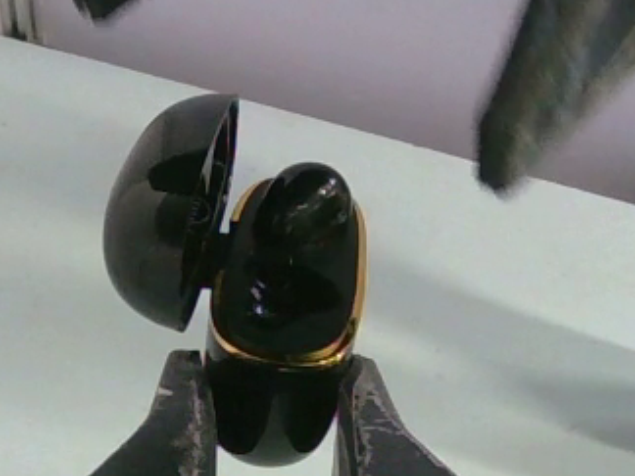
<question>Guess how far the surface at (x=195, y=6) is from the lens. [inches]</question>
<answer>The depth is 33.9 inches.</answer>
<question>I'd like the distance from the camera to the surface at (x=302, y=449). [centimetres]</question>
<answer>Looks like 9.9 centimetres.</answer>
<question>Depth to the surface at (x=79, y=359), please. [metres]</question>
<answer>0.555 metres, roughly.</answer>
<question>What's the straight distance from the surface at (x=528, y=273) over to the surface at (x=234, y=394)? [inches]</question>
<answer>23.0 inches or so.</answer>
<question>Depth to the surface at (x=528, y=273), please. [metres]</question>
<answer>It's about 0.678 metres away.</answer>
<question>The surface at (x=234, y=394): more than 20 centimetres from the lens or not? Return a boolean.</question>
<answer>false</answer>
